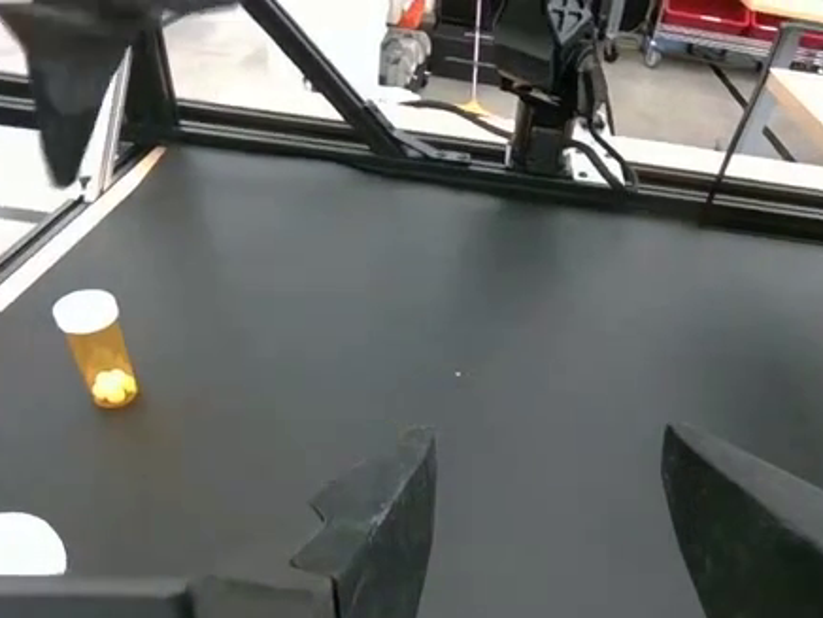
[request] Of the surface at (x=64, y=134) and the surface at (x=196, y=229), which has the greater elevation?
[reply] The surface at (x=64, y=134).
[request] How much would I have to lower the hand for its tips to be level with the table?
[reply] 186 mm.
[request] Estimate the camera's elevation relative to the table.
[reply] 270 mm.
